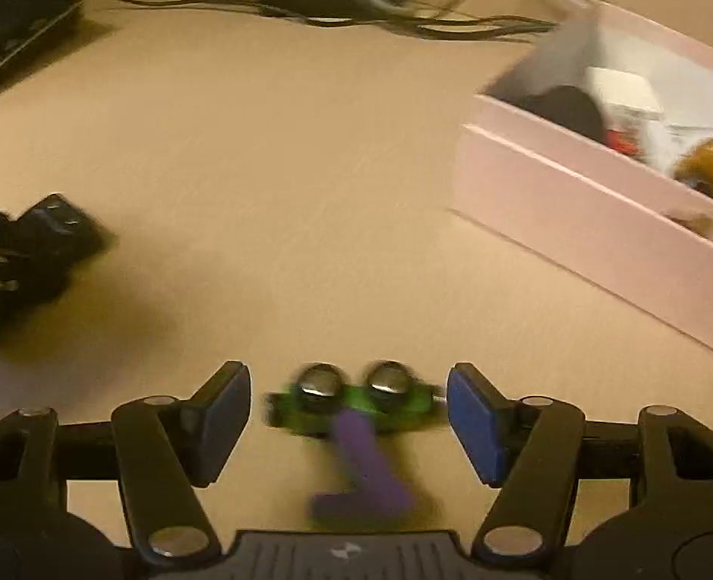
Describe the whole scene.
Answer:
A small green and purple object with two shiny round parts sits on a tan surface, between the dark jaws of a gripper. An open pale pink box holding assorted items is on the right, and a black object is at the left edge. Dark cables run along the top of the view.
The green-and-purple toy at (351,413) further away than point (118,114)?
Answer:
no
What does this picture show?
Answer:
It shows a gripper's two jaws on either side of a small green and purple object on a tan surface, with an open pink box nearby.
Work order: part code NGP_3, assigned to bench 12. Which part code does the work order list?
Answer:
The work order lists part code NGP_3.
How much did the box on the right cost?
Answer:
The photo doesn't show what the box cost, so I can't tell.
